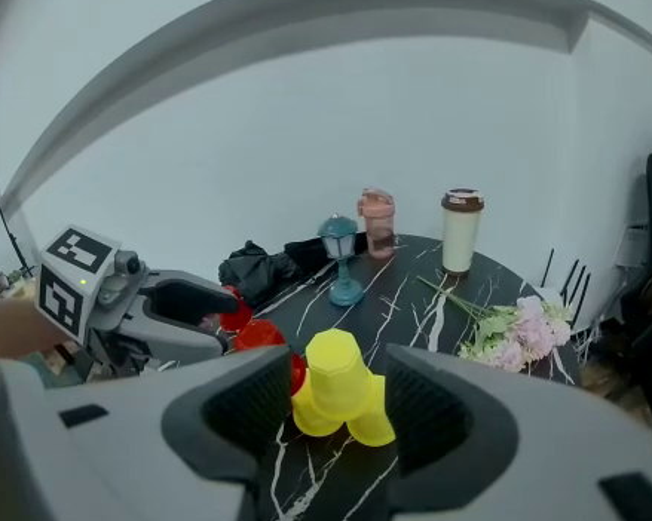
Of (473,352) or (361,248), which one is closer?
(473,352)

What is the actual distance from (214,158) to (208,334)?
28.12 inches

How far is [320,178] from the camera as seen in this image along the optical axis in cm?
68.7

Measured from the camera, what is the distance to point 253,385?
0.08 m

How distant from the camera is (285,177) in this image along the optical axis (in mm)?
697

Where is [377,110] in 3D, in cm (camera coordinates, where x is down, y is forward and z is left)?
(-43.8, 55.7, -15.1)

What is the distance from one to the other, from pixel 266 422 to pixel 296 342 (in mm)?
334

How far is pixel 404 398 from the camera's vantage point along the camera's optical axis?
93 millimetres

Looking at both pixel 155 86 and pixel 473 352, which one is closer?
pixel 473 352

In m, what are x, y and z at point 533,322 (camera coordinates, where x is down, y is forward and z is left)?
(0.095, 0.239, -0.287)

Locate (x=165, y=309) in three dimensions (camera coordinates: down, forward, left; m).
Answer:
(0.060, 0.228, 0.184)

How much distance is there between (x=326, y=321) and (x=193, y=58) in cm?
90.6

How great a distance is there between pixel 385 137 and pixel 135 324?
0.70 meters

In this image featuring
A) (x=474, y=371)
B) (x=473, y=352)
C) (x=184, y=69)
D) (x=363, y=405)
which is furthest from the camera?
(x=184, y=69)

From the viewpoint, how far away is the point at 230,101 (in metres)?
0.59

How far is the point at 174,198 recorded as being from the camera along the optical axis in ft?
2.60

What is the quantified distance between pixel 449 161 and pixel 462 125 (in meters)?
0.12

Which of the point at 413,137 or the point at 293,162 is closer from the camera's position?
the point at 413,137

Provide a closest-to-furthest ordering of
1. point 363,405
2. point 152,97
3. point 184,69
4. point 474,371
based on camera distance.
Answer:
point 474,371 → point 363,405 → point 184,69 → point 152,97

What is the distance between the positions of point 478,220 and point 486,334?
24.7 cm

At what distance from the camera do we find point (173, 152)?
692mm

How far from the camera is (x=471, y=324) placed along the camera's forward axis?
35.7 centimetres

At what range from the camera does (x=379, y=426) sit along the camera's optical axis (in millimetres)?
222
